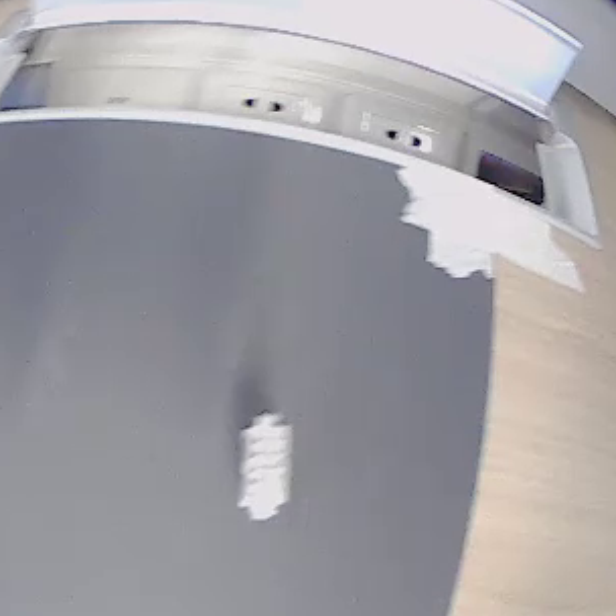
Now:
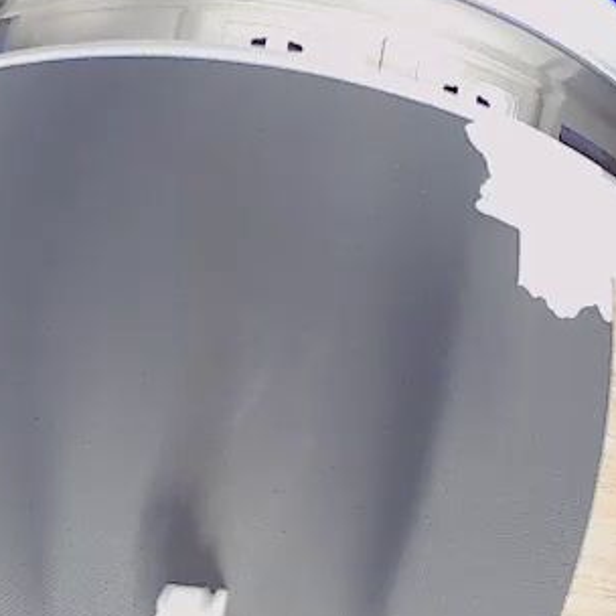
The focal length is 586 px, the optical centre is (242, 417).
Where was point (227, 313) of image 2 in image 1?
[271, 280]
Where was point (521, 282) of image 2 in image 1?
[428, 260]
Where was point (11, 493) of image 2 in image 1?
[145, 384]
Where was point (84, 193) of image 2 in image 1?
[181, 213]
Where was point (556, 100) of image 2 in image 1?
[477, 130]
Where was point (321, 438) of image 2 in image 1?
[325, 343]
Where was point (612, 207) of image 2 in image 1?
[499, 211]
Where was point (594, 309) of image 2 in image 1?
[481, 271]
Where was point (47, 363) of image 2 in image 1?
[168, 308]
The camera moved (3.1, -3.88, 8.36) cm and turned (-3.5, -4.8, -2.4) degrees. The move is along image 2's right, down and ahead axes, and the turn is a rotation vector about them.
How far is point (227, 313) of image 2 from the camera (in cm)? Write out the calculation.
In image 1: (271, 280)
Lens distortion: small
With the camera's turn undone = (271, 280) rotated by (3.5, 4.8, 2.4) degrees = (328, 243)
Parallax in x = 328 - 227 = 101 px
Pixels from centre = 328 - 242 = 86 px
Depth = (focal length * move right - pixels from centre * move ahead) / parallax = (586 * 3.1 - 86 * 8.36) / 101 = (1816.6 - 718.96) / 101 = 1097.64 / 101 = 10.9 cm
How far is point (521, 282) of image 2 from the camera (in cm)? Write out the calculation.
In image 1: (428, 260)
Lens distortion: too large to triangulate
Depth by eye ~ 10.4 cm
